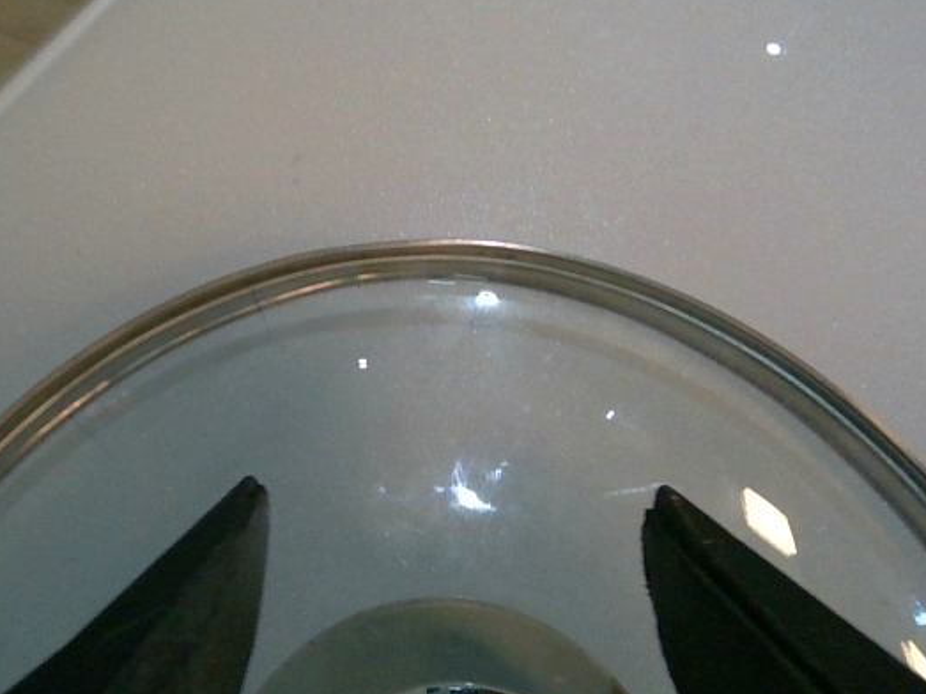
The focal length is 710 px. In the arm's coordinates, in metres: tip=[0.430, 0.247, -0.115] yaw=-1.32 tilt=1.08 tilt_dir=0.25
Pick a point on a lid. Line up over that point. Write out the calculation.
Lid: pixel (464, 416)
Where the gripper would land: (426, 591)
Error right in the image ≈ 0.010 m
Error up in the image ≈ 0.039 m
Image right, in the arm's axes = (cos(yaw), sin(yaw)) = (cos(-1.32), sin(-1.32)) = (0.248, -0.969)
Image up, in the arm's axes = (-sin(yaw), cos(yaw)) = (0.969, 0.248)
Move = error right * image right + error up * image up = 0.010 * (0.248, -0.969) + 0.039 * (0.969, 0.248) = (0.040, 0.000) m
New position = tip + move = (0.430, 0.247) + (0.040, 0.000) = (0.470, 0.247) m
Length of the move = sqrt(0.040^2 + 0.000^2) = 0.040 m
Already lined up (within 0.02 m)? 0.040 >= 0.02, so no
